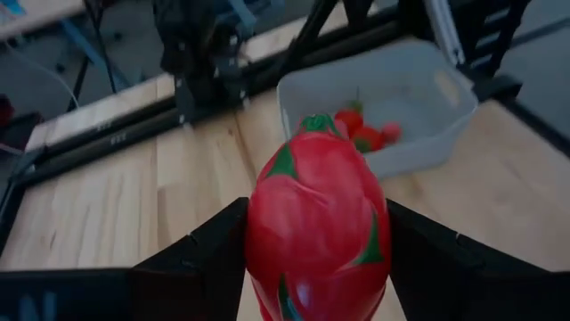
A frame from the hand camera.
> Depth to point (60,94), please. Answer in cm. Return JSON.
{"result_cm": 245.8}
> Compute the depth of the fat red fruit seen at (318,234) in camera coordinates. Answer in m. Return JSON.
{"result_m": 0.079}
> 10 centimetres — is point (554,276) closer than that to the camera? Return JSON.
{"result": true}
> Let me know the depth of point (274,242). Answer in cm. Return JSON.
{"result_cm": 8.2}
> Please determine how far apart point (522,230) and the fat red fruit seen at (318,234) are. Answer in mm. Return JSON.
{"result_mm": 300}
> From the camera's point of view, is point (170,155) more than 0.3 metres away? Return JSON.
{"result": true}
